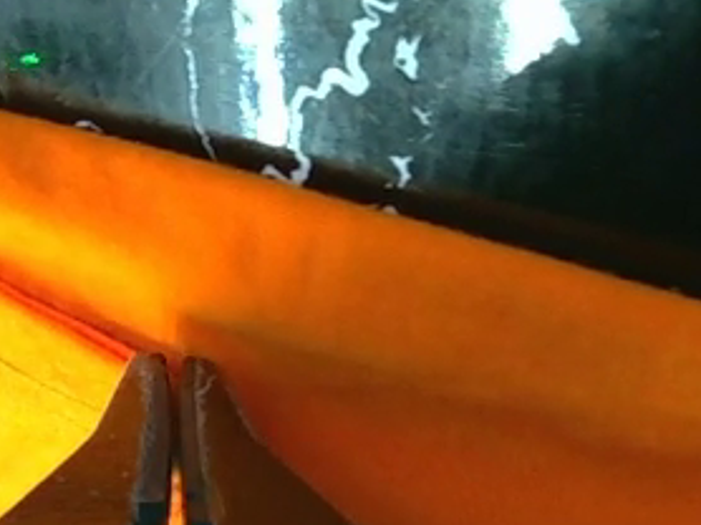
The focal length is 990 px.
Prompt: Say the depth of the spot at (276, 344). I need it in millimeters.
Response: Its depth is about 133 mm.

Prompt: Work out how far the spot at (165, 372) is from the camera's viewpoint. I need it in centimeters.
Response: Maybe 13.7 cm.

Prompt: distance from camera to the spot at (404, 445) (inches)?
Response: About 5.2 in.

